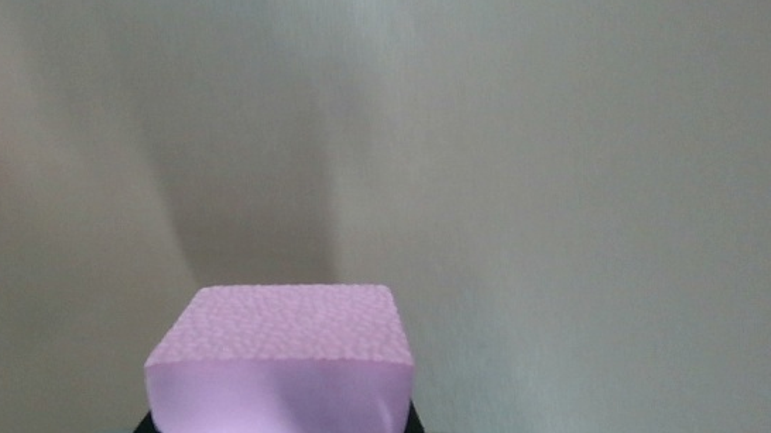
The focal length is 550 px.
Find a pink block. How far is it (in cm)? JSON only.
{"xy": [280, 385], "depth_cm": 12.2}
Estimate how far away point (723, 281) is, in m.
0.238
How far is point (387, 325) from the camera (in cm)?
14.2
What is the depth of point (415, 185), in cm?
24.0
